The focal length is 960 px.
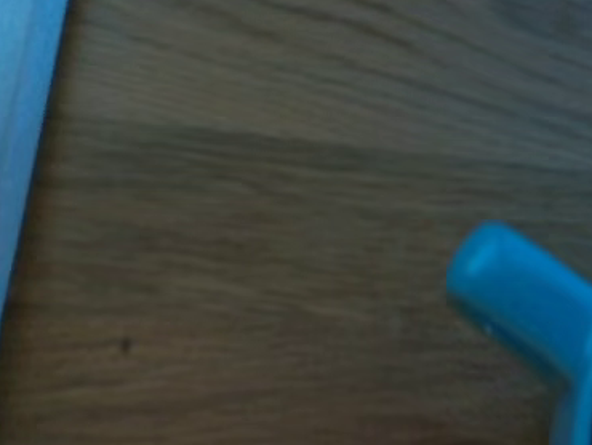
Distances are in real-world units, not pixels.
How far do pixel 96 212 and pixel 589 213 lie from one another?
0.494ft

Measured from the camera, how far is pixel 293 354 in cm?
28.3

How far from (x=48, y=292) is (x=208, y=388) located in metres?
0.055

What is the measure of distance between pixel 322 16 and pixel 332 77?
21 mm

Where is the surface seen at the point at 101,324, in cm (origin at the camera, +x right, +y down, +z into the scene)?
(-5.7, 3.0, 28.7)

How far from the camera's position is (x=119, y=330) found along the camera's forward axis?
286 millimetres

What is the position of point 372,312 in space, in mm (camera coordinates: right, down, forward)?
(23, 27, 285)

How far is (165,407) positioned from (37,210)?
0.070 m

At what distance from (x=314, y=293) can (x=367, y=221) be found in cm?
2.7

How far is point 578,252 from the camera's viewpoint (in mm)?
290

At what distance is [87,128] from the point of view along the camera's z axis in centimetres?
29.8

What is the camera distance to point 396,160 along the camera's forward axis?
29.6cm

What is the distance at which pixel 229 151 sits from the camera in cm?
29.7

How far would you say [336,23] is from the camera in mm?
305

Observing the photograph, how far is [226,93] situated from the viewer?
0.986 feet

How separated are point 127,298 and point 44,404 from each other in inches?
1.47

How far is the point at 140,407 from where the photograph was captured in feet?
0.925

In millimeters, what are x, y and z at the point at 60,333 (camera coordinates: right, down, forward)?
(-68, 32, 287)
